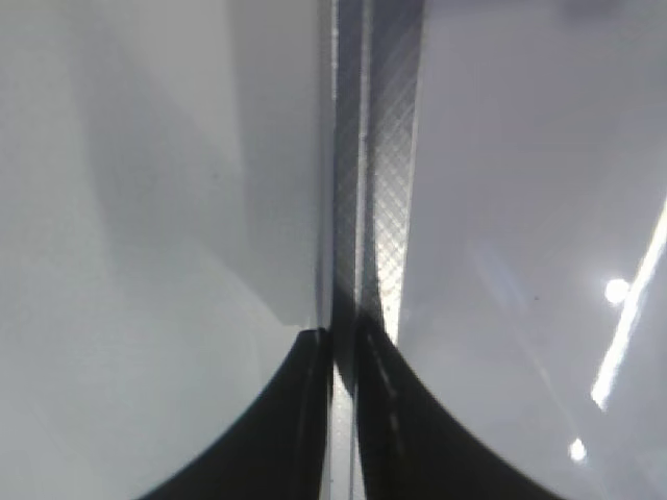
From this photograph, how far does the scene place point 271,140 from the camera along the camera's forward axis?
0.104 meters

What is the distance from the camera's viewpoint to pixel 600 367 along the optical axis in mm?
134

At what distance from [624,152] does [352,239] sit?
0.058 metres

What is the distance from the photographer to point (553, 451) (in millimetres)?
149

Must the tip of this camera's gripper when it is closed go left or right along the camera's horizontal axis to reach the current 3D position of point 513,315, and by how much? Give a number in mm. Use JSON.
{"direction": "right", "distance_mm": 41}

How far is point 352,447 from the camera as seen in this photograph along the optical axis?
13.7 cm

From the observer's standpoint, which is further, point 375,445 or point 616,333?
point 616,333

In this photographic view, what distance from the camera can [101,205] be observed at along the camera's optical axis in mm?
113

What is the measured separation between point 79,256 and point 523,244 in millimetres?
102

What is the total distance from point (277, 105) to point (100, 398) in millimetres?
98

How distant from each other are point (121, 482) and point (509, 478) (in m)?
0.139

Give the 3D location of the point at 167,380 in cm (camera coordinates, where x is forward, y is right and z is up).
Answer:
(13.9, -4.6, -3.9)

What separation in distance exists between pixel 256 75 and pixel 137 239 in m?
0.047

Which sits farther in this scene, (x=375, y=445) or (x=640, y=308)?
(x=640, y=308)

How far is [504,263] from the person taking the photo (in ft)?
0.390

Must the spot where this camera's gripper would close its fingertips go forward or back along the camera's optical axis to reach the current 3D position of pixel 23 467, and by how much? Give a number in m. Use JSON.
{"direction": "forward", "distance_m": 0.038}

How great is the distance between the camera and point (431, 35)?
3.58 inches

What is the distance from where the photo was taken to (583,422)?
0.471ft

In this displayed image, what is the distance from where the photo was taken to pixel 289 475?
2.57 inches

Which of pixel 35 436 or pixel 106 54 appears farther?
pixel 35 436

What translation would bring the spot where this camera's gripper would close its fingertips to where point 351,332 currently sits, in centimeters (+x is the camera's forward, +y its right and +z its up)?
(0.0, 0.1, 1.0)

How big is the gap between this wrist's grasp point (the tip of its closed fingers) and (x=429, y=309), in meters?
0.025

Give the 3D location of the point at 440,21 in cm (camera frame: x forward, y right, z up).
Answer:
(9.0, 1.8, 3.7)

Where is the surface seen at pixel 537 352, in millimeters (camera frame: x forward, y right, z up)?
(131, 51, -30)
